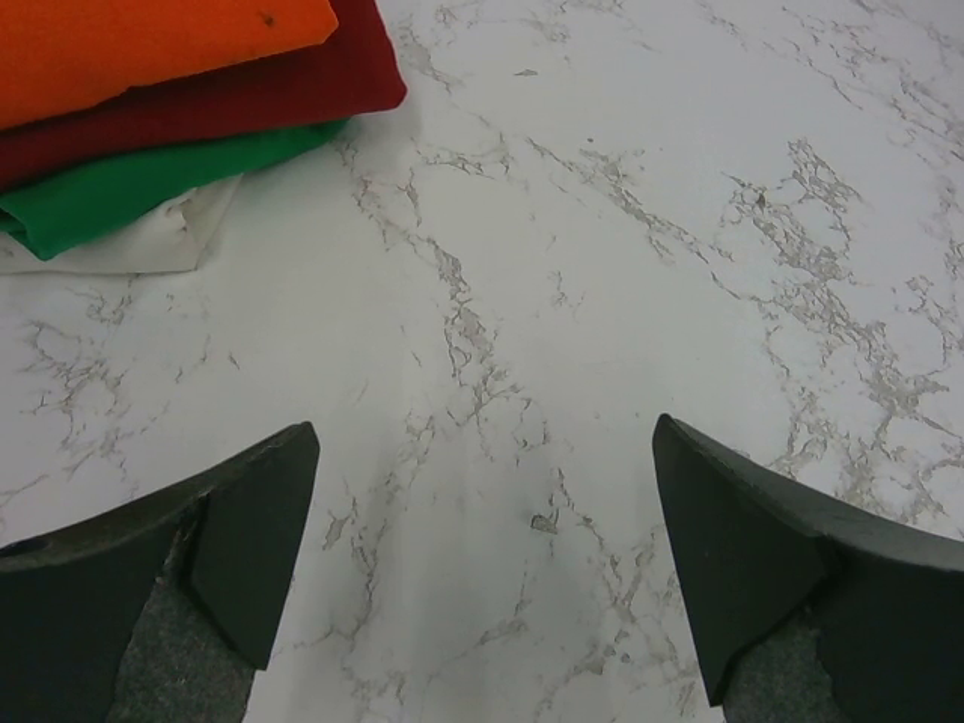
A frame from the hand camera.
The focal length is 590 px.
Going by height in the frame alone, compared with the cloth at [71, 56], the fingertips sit lower.
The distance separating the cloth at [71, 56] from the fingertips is 179mm.
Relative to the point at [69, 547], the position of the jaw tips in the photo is higher.
